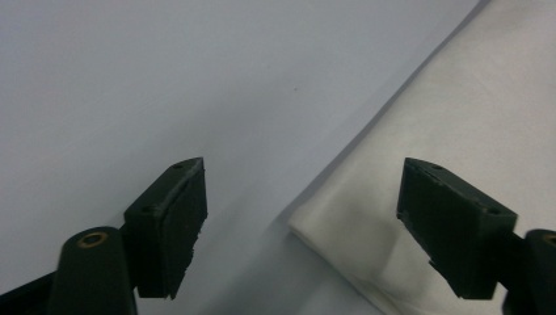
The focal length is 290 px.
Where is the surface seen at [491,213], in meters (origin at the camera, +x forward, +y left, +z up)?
(0.065, -0.049, -0.013)

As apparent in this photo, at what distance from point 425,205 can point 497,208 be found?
20mm

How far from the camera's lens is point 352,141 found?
0.476ft

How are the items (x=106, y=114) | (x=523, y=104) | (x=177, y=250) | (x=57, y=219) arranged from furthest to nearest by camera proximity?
(x=523, y=104) → (x=106, y=114) → (x=57, y=219) → (x=177, y=250)

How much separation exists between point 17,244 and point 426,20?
10.12 inches

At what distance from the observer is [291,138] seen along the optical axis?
0.142 meters

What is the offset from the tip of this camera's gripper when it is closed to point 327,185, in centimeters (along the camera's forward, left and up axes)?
(1.8, -1.3, -0.5)

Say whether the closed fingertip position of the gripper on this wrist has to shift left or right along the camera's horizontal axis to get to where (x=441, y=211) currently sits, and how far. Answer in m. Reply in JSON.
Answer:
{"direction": "right", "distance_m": 0.035}

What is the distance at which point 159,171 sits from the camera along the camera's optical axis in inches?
5.03

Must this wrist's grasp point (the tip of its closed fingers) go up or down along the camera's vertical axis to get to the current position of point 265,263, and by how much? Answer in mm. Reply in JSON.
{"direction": "down", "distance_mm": 36}

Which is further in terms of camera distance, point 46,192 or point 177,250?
point 46,192

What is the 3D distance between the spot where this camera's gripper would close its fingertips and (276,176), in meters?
0.021

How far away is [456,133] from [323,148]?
79 mm

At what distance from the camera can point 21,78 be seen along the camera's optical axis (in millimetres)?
139

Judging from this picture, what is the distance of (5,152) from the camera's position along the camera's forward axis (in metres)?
0.122

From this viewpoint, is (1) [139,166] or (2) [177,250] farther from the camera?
(1) [139,166]

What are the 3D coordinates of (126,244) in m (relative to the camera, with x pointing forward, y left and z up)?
(0.065, 0.035, -0.020)

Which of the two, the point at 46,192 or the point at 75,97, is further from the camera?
the point at 75,97

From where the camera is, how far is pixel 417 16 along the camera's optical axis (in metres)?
0.198

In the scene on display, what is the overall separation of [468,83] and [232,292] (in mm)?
180

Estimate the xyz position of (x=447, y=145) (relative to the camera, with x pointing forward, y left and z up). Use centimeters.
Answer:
(15.2, -9.1, 0.7)

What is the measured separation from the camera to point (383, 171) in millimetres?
139

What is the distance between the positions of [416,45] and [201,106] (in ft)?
0.470

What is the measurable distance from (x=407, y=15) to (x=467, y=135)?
9.8 cm

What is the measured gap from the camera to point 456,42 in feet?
0.625

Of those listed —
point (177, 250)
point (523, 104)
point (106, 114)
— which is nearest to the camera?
point (177, 250)

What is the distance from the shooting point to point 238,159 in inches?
5.32
